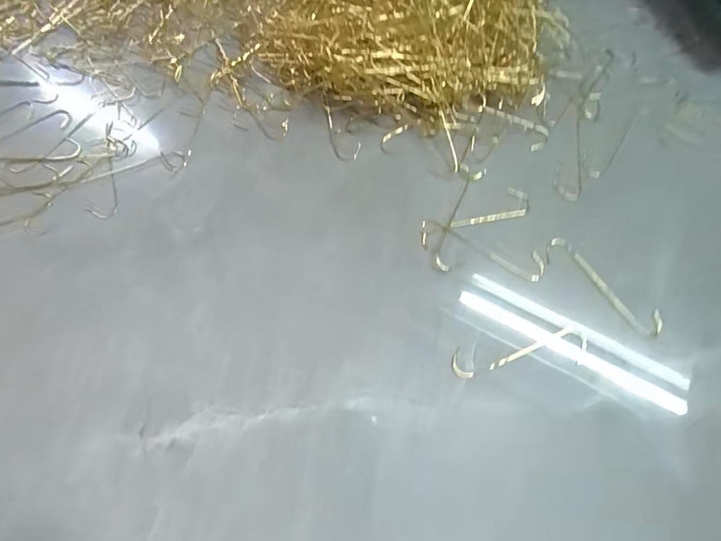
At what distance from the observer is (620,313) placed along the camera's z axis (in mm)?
195

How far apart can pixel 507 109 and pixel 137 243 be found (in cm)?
21.5

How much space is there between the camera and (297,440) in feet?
0.557

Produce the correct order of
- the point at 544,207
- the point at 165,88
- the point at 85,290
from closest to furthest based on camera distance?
the point at 85,290 → the point at 544,207 → the point at 165,88

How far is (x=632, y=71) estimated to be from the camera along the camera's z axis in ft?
0.861

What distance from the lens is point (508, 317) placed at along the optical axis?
19.2 cm

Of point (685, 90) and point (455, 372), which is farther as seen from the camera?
point (685, 90)

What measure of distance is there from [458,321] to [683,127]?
0.195 meters

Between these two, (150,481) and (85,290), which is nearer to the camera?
(150,481)

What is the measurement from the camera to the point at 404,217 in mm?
205

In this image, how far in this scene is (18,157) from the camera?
21.9cm

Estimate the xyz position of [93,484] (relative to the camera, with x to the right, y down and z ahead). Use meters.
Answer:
(-0.104, 0.083, 0.159)

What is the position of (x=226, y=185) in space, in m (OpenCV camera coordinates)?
(-0.069, -0.044, 0.212)

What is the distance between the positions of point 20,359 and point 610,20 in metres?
0.393

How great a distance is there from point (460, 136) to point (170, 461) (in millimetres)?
212

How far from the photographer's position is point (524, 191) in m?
0.222

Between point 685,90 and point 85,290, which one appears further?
point 685,90

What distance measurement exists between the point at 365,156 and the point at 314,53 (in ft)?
0.210

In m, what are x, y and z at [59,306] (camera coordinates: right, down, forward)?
(-0.138, 0.016, 0.188)

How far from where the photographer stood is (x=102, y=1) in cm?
26.3

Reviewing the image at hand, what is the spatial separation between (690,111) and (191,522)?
34.6cm

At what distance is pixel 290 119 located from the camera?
0.234 meters

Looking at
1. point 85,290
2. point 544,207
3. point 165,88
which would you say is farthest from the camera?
point 165,88
